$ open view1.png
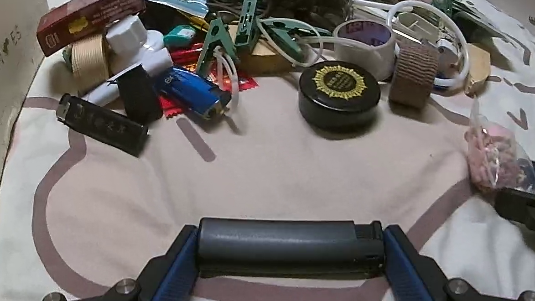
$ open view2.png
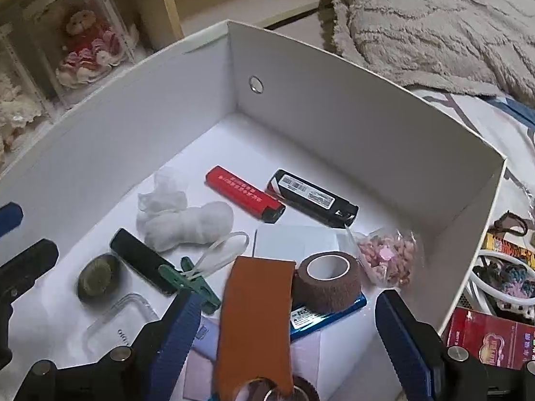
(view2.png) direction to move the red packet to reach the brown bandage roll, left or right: left
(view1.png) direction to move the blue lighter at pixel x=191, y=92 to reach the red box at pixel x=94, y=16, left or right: left
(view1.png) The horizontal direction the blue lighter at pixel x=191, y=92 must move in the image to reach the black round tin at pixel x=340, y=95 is right.
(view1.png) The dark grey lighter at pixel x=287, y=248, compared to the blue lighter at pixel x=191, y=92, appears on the right side in the image.
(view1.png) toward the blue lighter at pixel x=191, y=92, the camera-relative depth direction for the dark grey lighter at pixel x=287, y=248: farther
